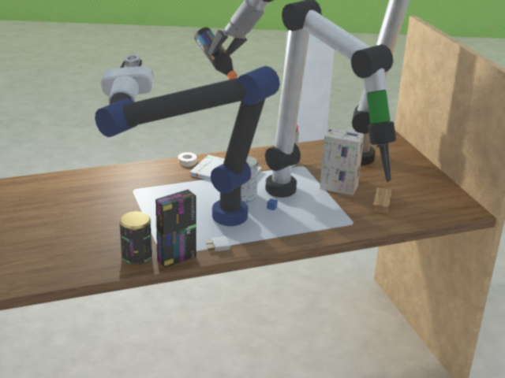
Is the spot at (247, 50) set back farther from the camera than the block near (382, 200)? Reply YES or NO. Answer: YES
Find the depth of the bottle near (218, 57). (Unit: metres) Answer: about 2.27 metres
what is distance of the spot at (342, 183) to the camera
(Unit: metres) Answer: about 2.17 metres
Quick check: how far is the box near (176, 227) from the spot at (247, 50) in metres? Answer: about 3.40 metres
